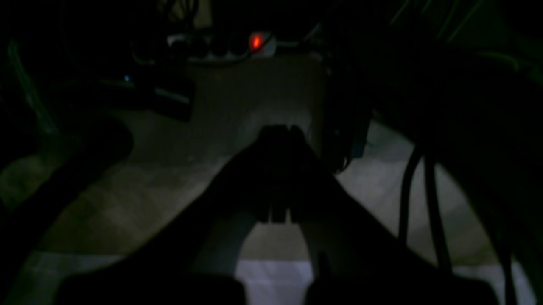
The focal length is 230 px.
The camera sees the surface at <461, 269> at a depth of 1058 mm.
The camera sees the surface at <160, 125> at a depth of 699 mm.
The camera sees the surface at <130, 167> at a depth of 791 mm.
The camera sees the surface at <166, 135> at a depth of 718 mm.
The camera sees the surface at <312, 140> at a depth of 707 mm.
